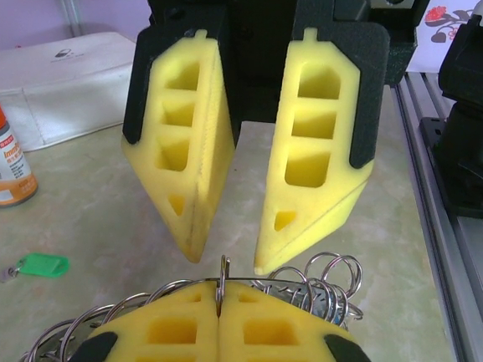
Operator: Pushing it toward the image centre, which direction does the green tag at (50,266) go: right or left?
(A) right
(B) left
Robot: A
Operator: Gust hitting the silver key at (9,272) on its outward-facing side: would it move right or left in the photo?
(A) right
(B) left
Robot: A
